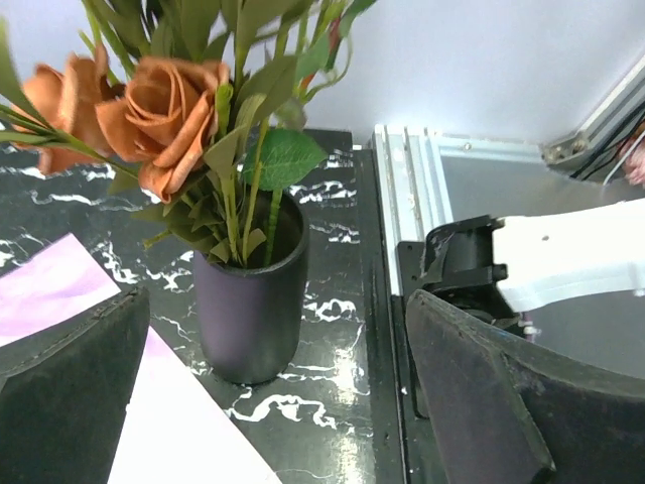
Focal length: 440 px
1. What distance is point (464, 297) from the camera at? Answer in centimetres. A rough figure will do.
36 cm
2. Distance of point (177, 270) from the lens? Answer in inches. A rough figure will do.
19 in
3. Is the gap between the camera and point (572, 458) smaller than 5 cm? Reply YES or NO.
NO
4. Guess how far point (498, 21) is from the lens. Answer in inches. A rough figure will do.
20 in
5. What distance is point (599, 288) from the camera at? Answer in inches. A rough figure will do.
13 in
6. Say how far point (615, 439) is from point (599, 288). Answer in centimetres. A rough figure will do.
31 cm
